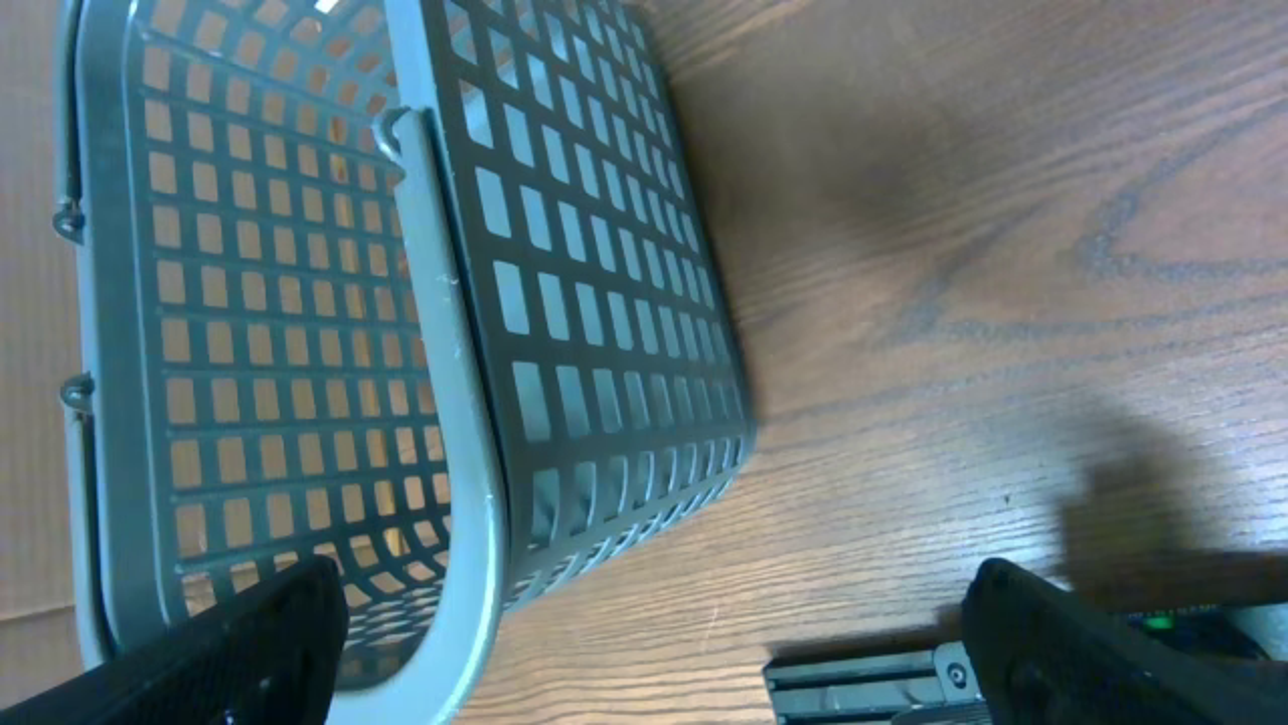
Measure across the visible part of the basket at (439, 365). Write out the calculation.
Actual size: about 31.2 cm
Edges: (85, 360), (737, 360)
Size in pixels = 737 - 85 = 652 px
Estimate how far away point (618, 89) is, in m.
0.358
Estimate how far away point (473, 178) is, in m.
0.199
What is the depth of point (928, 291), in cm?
36.5
